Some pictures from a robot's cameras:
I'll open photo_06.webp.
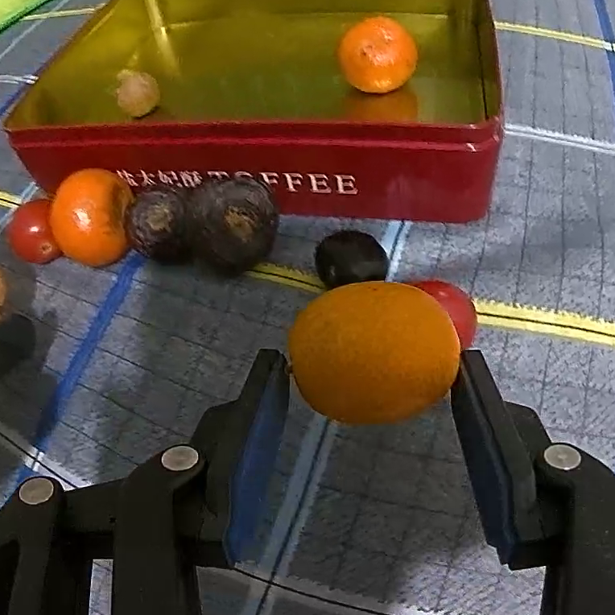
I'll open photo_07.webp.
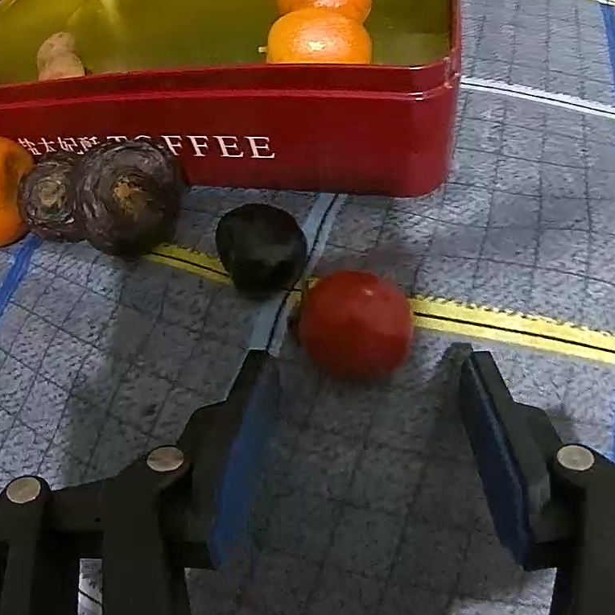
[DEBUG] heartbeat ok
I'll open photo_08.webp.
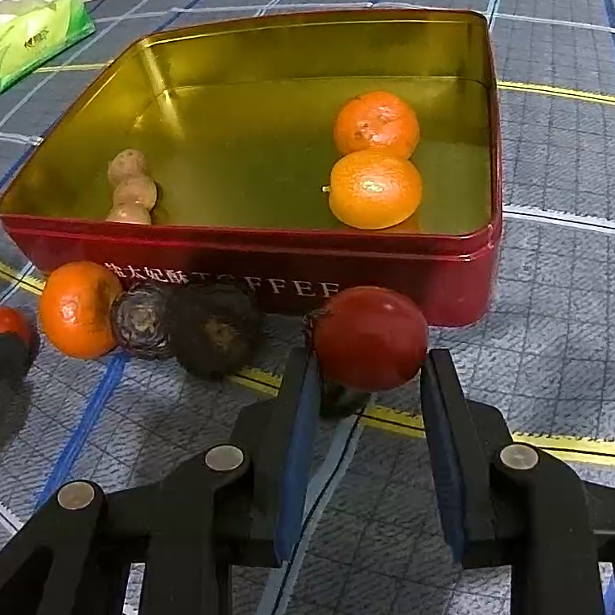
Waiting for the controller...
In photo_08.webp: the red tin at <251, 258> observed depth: 174 mm
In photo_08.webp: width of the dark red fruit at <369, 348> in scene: 28 mm
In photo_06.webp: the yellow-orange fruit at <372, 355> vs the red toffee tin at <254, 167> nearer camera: the yellow-orange fruit
